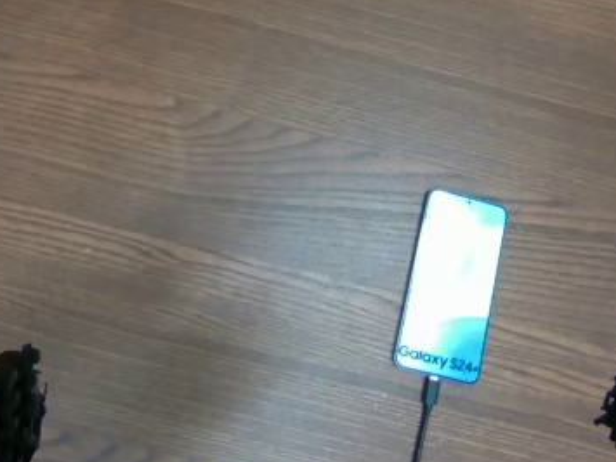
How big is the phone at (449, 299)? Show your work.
Physical size ≈ 15.6 cm
Edge pixels: (435, 375), (470, 197)
Size in the image = √((470 - 435)² + (375 - 197)²) = 181 px
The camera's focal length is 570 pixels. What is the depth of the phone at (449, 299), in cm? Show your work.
Depth = focal length · physical size / size in the image = 570 · 15.6 / 181 = 49.1 cm
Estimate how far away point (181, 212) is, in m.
0.479
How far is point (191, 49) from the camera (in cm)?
50.8
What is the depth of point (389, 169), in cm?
51.0
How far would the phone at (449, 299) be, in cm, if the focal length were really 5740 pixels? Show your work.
Depth = focal length · physical size / size in the image = 5740 · 15.6 / 181 = 494.7 cm
